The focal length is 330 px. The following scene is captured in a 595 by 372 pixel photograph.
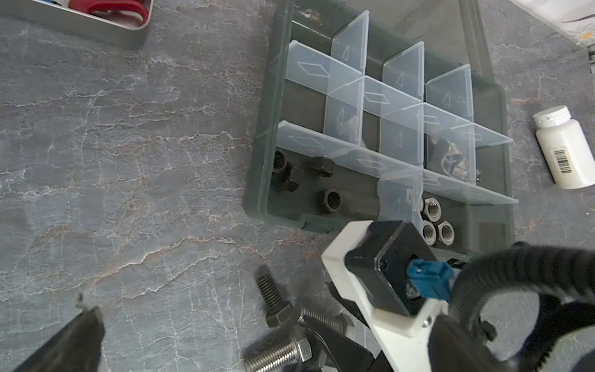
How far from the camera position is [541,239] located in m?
0.498

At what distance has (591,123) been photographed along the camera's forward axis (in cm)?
63.3

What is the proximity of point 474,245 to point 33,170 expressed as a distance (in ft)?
1.411

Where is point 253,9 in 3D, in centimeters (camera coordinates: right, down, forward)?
(-4.3, -15.8, 29.3)

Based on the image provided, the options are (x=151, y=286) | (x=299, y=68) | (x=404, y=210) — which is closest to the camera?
(x=151, y=286)

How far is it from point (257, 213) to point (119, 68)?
0.146 meters

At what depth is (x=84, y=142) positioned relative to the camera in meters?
0.213

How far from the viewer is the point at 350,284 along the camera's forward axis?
0.555 ft

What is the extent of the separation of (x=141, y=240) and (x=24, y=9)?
0.165 m

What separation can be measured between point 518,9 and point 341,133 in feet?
1.575

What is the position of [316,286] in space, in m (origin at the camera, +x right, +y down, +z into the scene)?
(0.014, 0.080, 0.303)

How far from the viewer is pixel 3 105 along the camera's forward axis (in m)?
0.188

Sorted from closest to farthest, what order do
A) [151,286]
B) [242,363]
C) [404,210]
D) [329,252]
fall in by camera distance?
[329,252], [151,286], [242,363], [404,210]

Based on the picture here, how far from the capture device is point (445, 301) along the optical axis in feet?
0.534

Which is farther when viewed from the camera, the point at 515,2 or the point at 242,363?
the point at 515,2

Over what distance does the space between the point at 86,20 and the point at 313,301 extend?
0.886 ft

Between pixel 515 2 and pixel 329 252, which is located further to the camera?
pixel 515 2

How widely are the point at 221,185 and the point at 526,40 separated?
1.860 ft

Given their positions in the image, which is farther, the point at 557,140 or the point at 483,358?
the point at 557,140

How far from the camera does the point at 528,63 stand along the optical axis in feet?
1.801

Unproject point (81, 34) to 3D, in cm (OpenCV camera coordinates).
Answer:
(-15.8, -10.3, 21.3)

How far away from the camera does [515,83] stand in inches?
20.45

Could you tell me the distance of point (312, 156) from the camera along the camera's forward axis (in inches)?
12.01
